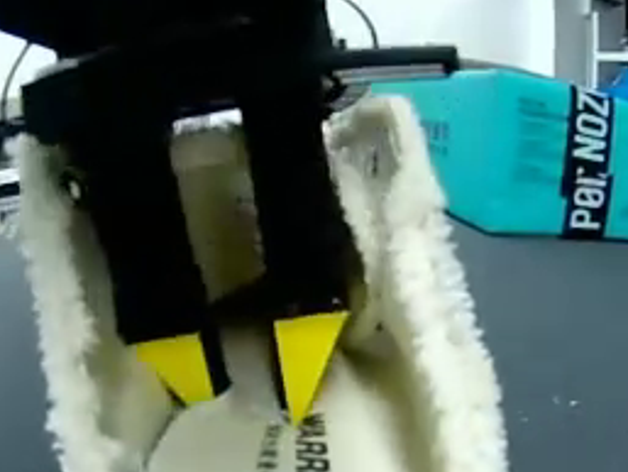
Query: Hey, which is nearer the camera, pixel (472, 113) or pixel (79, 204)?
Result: pixel (79, 204)
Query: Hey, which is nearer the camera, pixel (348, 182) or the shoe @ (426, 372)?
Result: shoe @ (426, 372)
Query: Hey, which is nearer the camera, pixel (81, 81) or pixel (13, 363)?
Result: pixel (81, 81)
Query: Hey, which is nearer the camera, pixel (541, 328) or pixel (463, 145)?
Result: pixel (541, 328)
